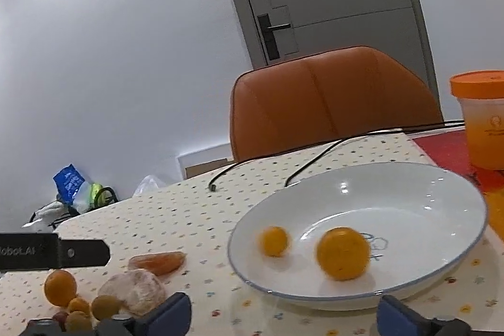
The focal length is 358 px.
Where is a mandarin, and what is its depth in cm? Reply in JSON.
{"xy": [60, 286], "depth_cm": 32.7}
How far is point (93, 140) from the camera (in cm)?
183.9
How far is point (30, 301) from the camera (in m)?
0.370
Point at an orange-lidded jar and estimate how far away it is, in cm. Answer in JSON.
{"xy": [493, 118], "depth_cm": 33.7}
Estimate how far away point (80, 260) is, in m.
0.211
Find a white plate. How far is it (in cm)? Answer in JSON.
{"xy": [425, 190], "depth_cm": 30.9}
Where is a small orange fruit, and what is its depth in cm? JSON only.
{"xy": [275, 241], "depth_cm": 29.9}
